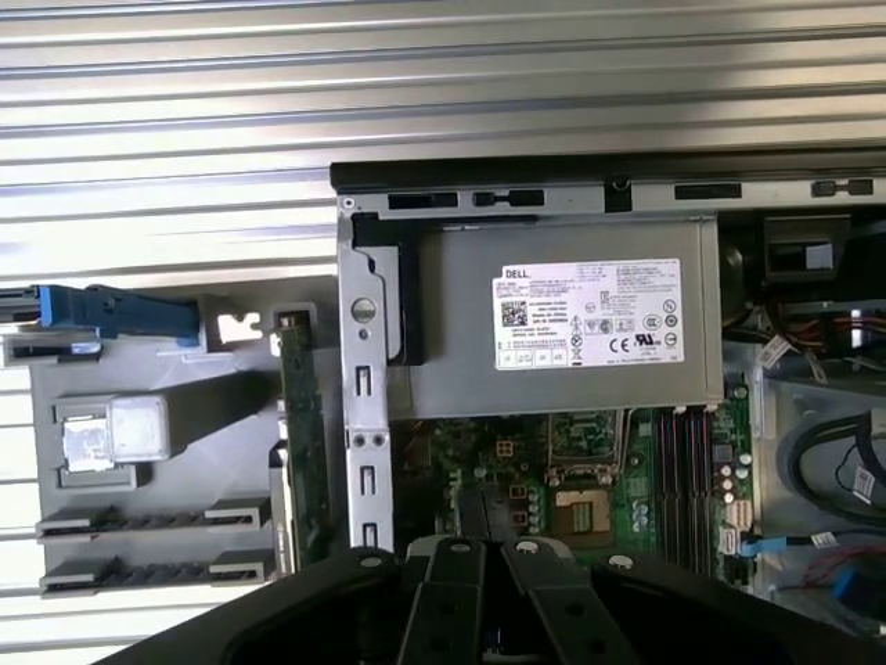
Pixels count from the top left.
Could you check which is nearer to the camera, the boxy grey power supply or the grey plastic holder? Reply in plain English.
Between the boxy grey power supply and the grey plastic holder, the one that comes first in depth is the boxy grey power supply.
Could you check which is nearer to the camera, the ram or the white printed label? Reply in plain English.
Between the ram and the white printed label, the one that comes first in depth is the white printed label.
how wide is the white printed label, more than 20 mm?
Yes
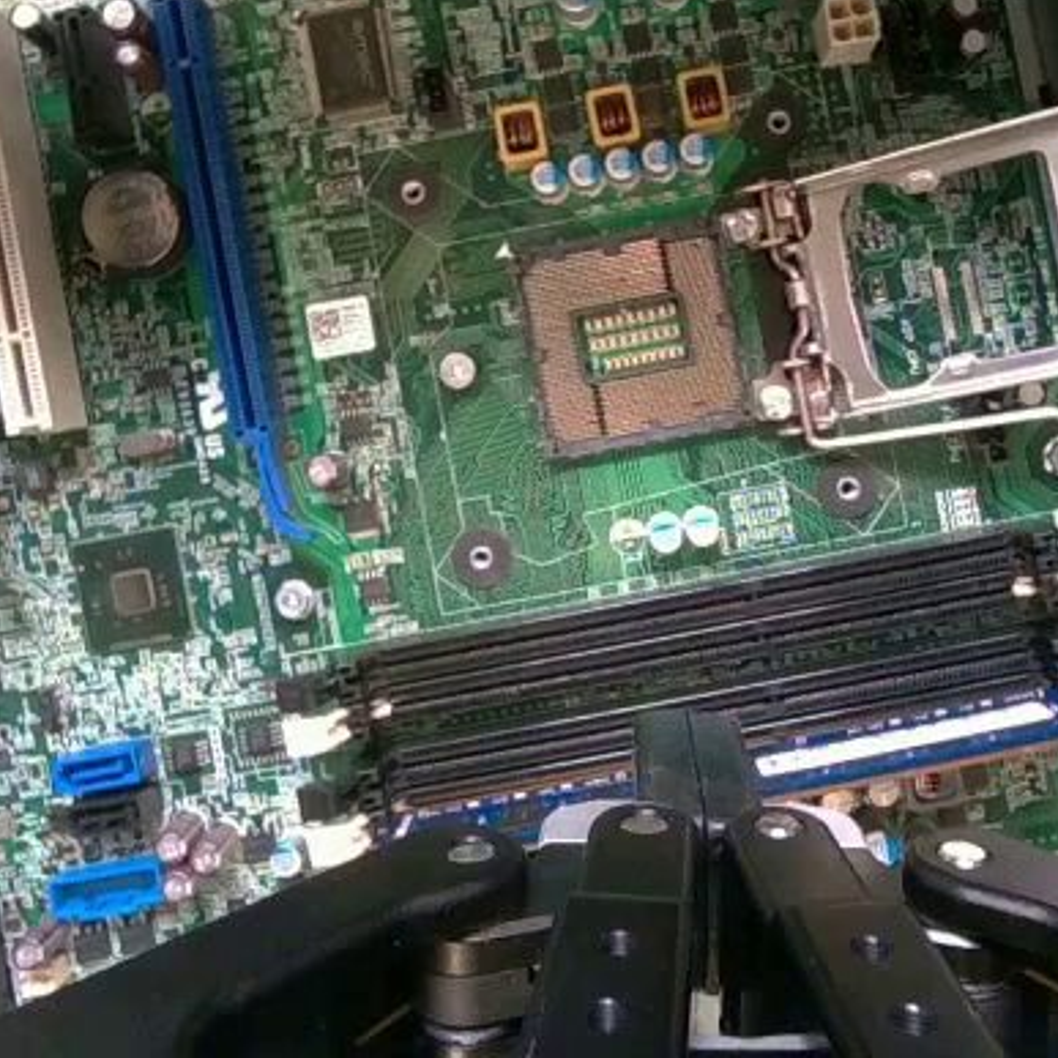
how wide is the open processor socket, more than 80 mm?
No
